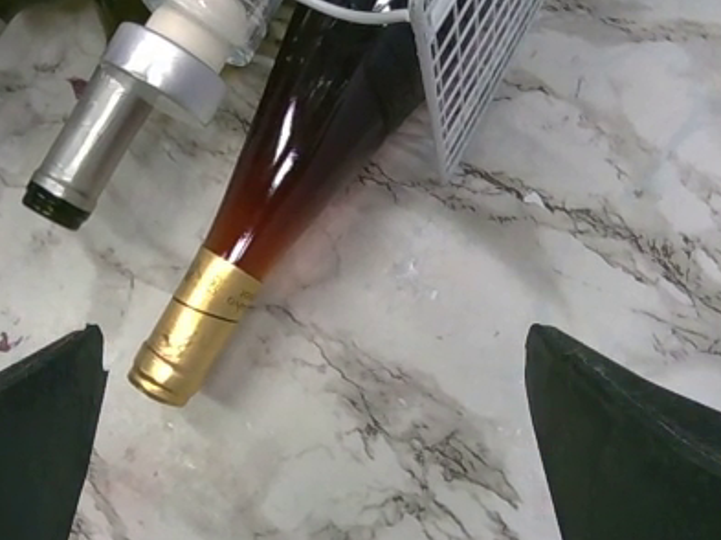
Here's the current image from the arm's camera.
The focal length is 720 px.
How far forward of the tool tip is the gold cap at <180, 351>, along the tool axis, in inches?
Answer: 2.9in forward.
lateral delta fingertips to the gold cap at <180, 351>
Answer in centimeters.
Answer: 5.7cm left, roughly.
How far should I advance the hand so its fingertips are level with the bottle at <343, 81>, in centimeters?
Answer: That'd be 15.4cm.
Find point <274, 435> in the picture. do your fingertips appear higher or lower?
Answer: In the picture, the fingertips appear higher than point <274, 435>.
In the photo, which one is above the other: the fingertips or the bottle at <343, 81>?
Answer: In the photo, the bottle at <343, 81> is above the fingertips.
